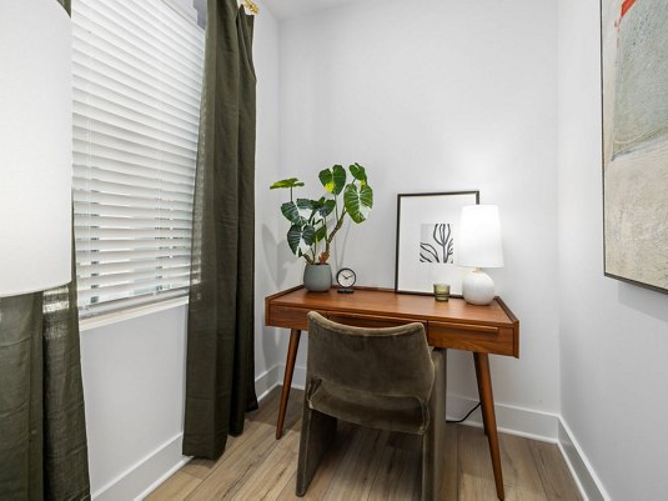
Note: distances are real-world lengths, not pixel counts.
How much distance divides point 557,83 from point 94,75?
7.15ft

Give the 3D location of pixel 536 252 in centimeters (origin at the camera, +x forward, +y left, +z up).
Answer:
(189, -111, -1)

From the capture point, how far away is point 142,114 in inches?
56.9

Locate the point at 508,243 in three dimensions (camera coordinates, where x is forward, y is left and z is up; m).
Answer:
(1.94, -0.99, 0.04)

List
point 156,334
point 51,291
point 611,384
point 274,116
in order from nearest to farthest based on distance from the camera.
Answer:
point 51,291, point 611,384, point 156,334, point 274,116

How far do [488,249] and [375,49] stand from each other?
4.85ft

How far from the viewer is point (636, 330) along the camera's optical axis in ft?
3.54

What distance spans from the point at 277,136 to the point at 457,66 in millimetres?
1241

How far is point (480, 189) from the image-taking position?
1983 mm

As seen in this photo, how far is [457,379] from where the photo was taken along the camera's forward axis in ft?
6.76

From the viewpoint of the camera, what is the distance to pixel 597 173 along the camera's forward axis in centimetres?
136

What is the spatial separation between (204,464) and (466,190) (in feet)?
6.55

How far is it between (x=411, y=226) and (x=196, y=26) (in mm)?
1569

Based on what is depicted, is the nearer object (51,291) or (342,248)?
(51,291)

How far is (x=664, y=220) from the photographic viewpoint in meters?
0.86

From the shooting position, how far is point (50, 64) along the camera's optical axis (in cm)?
51

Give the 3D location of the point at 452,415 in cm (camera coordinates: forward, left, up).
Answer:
(207, -71, -99)

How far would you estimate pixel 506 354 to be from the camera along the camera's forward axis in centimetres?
142

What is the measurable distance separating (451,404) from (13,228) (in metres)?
2.19

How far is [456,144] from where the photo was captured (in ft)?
6.67

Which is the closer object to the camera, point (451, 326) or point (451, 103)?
point (451, 326)

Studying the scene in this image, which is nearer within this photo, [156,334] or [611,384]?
[611,384]

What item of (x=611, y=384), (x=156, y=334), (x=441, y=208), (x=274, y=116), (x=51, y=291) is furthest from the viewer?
(x=274, y=116)
